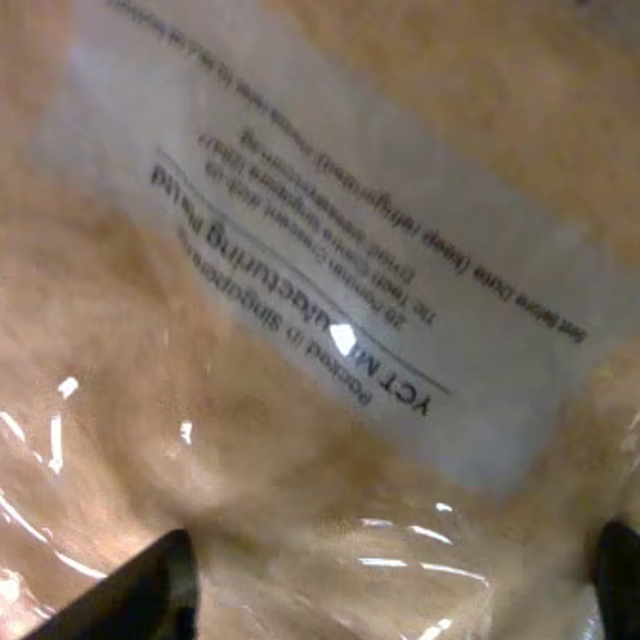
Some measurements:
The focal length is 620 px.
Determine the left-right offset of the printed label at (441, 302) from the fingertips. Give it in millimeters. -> 5 millimetres right, more or less.
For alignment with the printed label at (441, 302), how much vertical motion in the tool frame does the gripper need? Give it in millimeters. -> Looks like 45 millimetres up.
